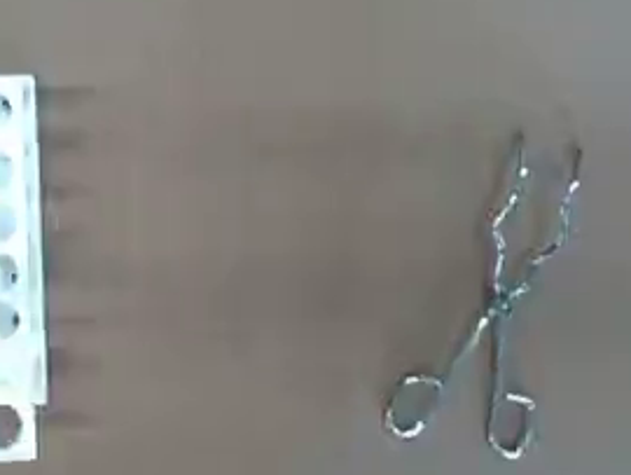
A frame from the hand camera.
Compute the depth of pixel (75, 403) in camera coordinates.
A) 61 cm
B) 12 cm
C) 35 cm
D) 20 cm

A

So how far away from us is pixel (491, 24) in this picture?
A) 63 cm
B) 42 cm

A

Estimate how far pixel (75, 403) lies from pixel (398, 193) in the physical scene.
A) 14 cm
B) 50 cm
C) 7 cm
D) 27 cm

D

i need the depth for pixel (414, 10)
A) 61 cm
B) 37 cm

A

